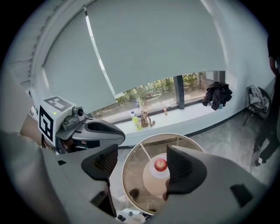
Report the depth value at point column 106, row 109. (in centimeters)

118.9 centimeters or so.

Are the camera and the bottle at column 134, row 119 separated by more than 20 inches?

yes

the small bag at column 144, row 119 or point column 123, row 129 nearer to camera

The small bag at column 144, row 119 sits closer.

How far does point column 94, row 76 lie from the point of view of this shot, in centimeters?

I'd say 72.8 centimeters.

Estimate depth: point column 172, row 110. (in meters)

Approximately 1.021 meters.

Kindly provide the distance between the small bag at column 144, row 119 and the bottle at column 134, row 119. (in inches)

Around 4.9 inches, point to point.

